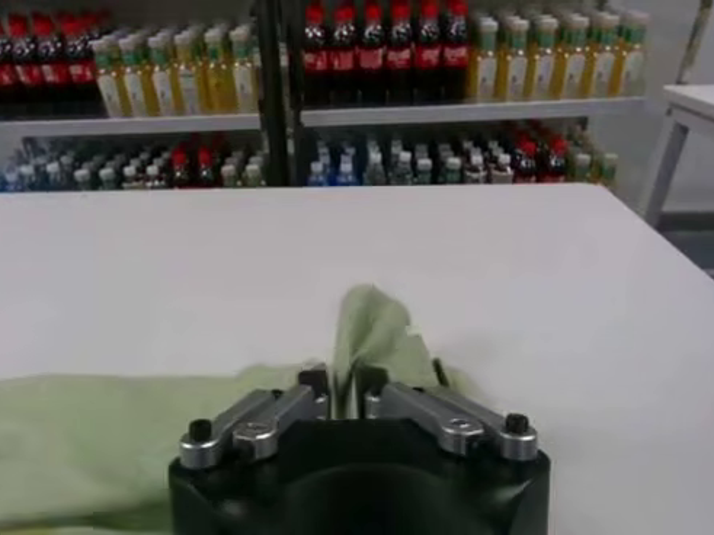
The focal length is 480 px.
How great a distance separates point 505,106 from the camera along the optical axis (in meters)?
1.230

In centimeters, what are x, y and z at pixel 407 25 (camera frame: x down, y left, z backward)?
(-60.0, -12.4, -118.8)

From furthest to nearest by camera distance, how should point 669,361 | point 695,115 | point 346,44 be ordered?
point 346,44, point 695,115, point 669,361

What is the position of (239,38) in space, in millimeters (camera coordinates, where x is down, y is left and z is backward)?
(-582, 302, -1194)

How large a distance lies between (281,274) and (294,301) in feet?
0.149

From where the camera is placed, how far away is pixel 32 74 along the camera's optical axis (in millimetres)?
1200

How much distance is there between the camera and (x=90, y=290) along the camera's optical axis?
41.4cm

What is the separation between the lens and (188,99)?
1.246 metres

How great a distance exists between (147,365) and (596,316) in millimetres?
336

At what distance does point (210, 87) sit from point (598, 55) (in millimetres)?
986

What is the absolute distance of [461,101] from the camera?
1.271 metres

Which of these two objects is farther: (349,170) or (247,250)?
(349,170)

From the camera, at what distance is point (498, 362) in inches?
12.93

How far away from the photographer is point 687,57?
1.106m

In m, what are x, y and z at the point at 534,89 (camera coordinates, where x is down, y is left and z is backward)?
(-0.455, -0.451, -1.241)

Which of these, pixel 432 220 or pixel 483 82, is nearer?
pixel 432 220

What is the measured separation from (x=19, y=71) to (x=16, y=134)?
0.165 m

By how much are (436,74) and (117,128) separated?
0.866 metres

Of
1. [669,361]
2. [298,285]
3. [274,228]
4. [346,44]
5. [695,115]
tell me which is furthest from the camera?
[346,44]

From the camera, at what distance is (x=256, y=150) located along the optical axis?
4.829 ft

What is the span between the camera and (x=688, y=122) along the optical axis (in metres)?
1.035

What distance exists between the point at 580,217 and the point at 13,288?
0.569 metres

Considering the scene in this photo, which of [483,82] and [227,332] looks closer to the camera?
[227,332]
